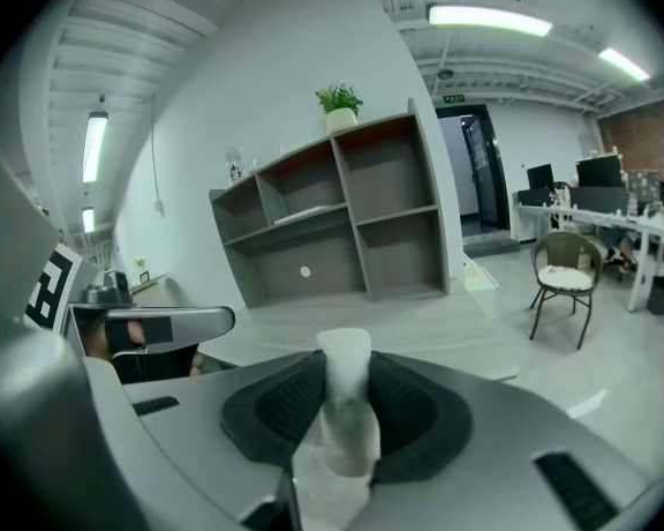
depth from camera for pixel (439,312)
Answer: Approximately 40.8 cm.
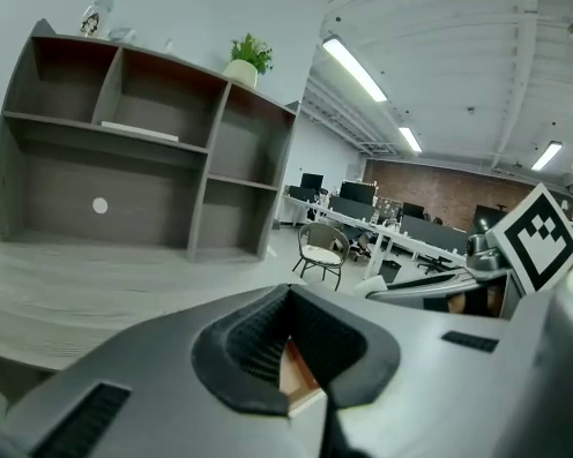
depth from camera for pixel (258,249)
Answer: Approximately 67.6 cm.
